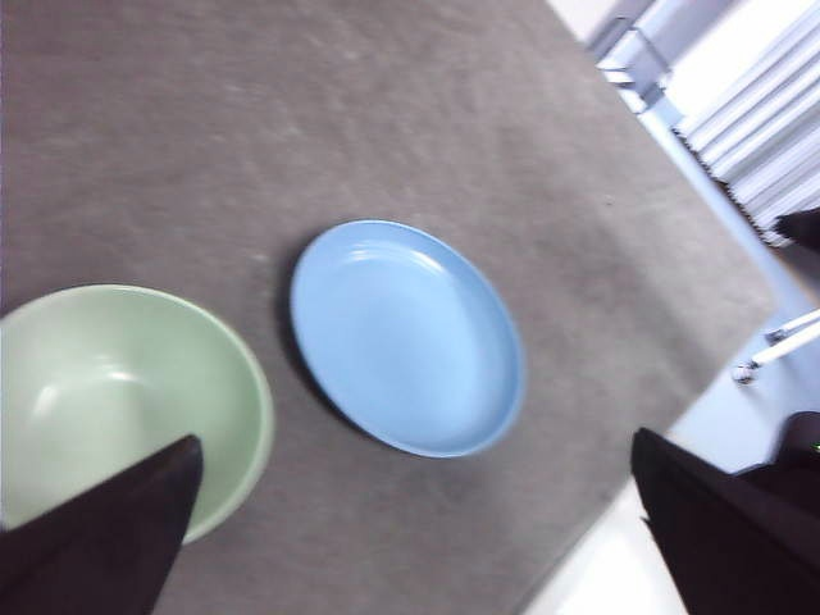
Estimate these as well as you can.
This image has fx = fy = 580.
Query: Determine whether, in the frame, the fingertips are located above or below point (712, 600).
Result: Above
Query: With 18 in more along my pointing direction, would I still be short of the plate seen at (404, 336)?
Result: No
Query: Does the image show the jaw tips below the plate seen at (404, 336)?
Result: Yes
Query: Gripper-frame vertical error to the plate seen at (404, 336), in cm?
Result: Down 11.4 cm
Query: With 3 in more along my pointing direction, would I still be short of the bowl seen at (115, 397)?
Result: Yes
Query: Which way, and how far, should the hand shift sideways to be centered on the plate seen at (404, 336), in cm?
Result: Left 1.4 cm
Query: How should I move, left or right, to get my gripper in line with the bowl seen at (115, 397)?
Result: Left
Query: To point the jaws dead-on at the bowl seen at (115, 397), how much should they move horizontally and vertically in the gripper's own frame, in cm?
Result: Left 17.1 cm, down 9.1 cm
